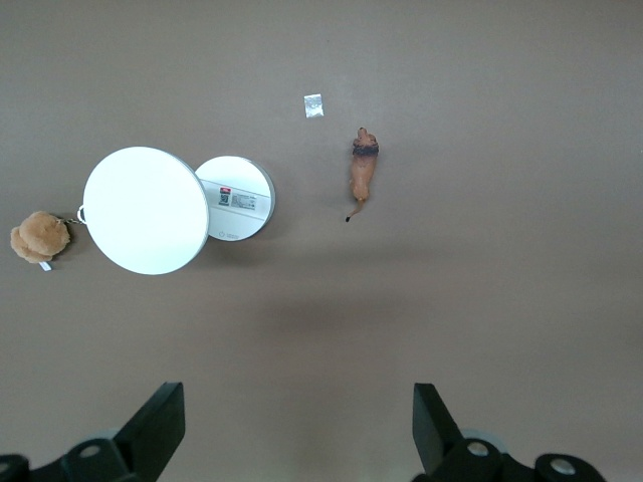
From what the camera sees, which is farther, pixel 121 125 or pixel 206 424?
pixel 206 424

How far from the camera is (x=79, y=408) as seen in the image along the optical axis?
0.644m

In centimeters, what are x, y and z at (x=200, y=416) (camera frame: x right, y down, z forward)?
(-20.6, 28.3, 64.1)

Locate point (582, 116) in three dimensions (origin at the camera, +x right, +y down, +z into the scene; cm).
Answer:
(35.8, -17.8, 53.6)

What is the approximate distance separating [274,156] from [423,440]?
478 millimetres

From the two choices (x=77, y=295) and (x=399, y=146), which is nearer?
(x=399, y=146)

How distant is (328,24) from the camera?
52.1cm

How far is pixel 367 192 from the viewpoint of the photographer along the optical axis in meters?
0.523

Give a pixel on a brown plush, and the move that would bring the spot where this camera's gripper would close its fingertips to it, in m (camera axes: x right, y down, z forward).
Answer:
(41, 237), offset (-0.390, -0.073, 0.381)

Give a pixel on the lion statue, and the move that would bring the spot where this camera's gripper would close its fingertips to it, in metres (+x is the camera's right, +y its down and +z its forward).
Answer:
(363, 170), offset (0.060, -0.160, 0.340)

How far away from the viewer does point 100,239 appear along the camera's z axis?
0.357 meters

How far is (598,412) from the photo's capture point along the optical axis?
62.1cm

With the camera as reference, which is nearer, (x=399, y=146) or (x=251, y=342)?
(x=399, y=146)

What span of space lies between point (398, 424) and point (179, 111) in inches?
23.16

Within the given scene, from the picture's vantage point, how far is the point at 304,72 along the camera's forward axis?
0.534 meters

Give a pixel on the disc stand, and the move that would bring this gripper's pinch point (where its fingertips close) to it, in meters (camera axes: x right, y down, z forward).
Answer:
(147,210), offset (-0.150, -0.094, 0.185)

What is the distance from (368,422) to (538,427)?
27.7 cm

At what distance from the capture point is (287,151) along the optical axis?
0.555 meters

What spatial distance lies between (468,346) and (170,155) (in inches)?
19.94

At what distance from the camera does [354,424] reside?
636 mm
